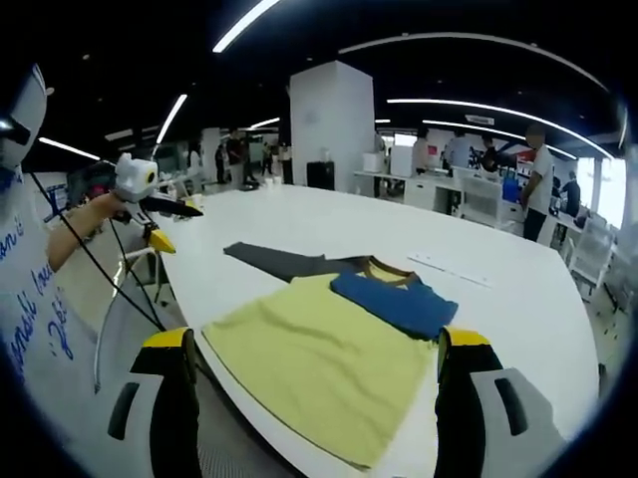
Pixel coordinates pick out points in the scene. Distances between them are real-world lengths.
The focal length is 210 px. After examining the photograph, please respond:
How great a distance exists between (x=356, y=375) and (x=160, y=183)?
5920mm

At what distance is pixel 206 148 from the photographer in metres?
5.311

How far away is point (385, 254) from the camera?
0.619 meters

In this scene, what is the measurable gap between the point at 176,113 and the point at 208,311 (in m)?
5.806

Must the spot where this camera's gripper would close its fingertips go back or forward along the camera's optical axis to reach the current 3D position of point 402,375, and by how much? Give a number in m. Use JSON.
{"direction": "forward", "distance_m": 0.125}

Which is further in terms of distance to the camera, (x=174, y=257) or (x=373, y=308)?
(x=174, y=257)

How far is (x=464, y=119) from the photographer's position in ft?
13.599

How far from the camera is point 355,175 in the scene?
304.2cm

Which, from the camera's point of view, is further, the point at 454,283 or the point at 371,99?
the point at 371,99

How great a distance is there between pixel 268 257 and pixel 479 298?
1.961 ft

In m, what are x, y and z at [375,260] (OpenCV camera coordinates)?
(0.157, 0.056, 0.542)

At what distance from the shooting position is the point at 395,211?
40.06 inches

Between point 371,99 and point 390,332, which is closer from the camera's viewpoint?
point 390,332

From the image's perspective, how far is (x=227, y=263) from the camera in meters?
0.591

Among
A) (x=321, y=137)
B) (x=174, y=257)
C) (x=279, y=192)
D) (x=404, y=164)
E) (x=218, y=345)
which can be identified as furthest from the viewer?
(x=321, y=137)

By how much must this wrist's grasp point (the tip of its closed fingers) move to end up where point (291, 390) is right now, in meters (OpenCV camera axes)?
(-0.046, 0.162, 0.116)

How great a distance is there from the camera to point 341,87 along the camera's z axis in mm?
2518

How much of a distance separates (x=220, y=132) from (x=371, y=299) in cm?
650.1

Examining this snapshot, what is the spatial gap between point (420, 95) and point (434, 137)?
2075 millimetres

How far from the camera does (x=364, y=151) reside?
3.232m

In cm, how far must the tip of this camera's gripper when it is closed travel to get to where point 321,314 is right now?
28.1

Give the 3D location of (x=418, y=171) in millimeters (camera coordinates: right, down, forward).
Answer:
(1574, -1043, 2857)

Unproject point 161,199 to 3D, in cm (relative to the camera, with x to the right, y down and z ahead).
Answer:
(-30.5, -7.9, 33.2)

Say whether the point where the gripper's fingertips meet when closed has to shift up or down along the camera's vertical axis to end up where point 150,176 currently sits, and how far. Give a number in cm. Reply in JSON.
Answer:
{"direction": "up", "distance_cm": 16.5}

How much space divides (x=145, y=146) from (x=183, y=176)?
201.7 cm

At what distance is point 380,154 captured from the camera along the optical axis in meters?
2.588

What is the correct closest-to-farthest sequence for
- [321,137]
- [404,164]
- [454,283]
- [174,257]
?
[454,283], [174,257], [404,164], [321,137]
